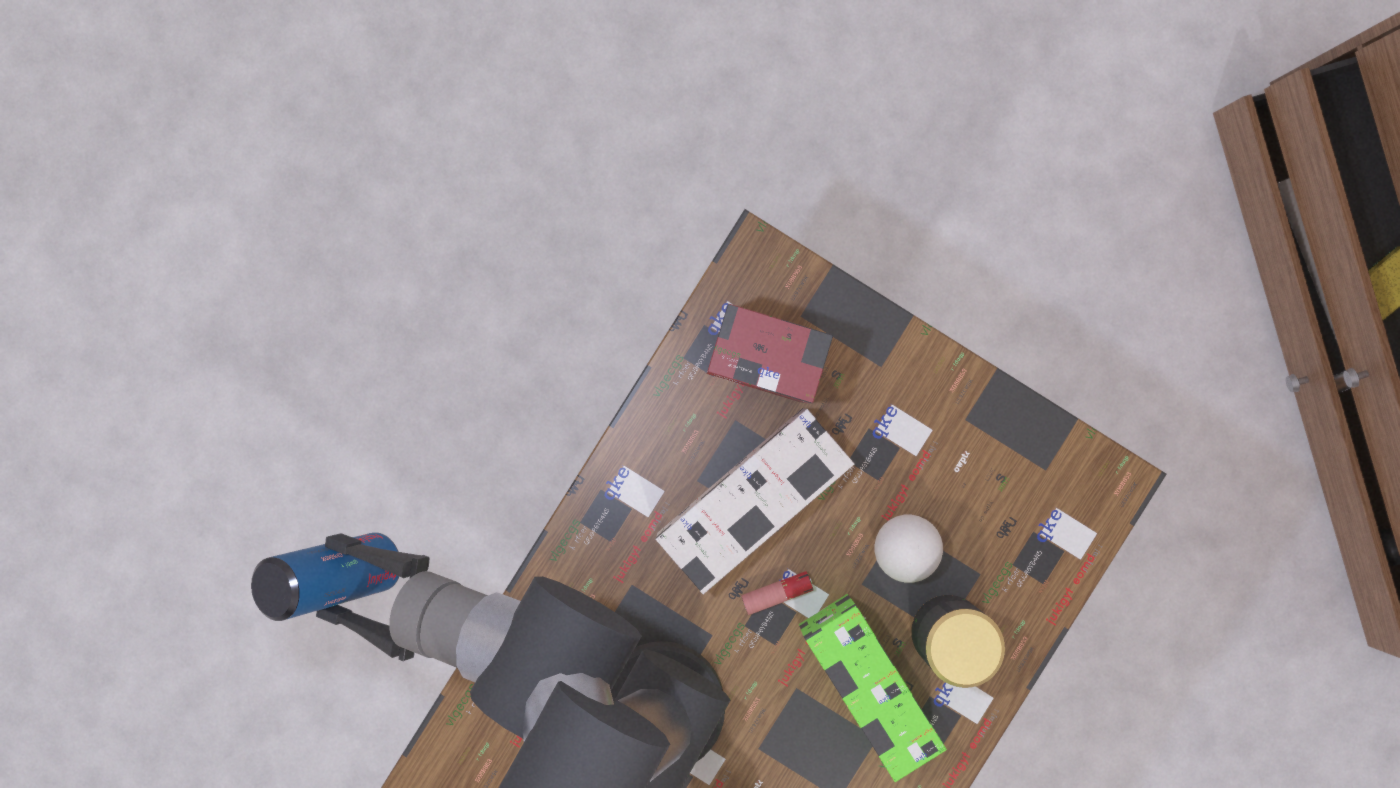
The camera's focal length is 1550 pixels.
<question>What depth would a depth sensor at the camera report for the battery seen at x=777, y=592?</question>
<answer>Around 1.54 m</answer>
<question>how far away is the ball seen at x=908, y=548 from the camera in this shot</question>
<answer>Around 1.49 m</answer>
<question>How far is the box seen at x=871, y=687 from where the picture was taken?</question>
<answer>Around 1.47 m</answer>
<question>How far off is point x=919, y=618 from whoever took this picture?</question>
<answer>Around 1.52 m</answer>
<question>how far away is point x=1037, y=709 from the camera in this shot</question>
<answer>Around 2.37 m</answer>
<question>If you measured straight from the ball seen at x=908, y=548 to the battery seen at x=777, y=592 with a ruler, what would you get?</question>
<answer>Around 0.14 m</answer>
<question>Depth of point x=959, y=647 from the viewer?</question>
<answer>Around 1.45 m</answer>
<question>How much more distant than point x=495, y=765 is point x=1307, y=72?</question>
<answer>Around 0.51 m</answer>
